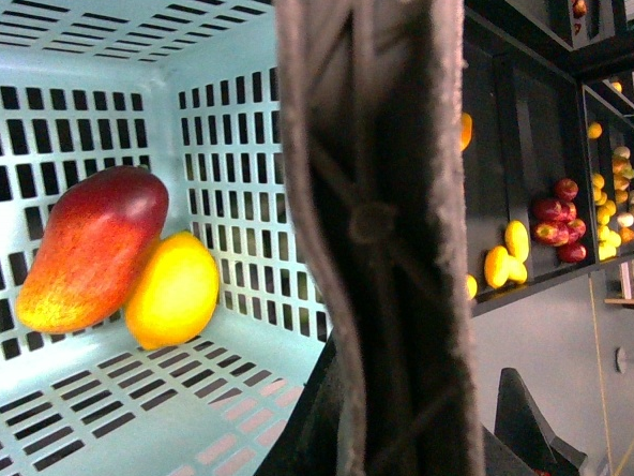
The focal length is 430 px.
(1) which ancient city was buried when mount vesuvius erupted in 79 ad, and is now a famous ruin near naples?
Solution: pompeii
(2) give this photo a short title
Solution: fruit in a plastic crate
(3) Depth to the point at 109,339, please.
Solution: approx. 31.2 centimeters
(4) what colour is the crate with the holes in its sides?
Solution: the crate is a pale bluish white.
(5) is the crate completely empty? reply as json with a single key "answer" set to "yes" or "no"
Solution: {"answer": "no"}
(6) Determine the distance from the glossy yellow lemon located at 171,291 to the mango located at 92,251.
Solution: approx. 6.8 centimeters
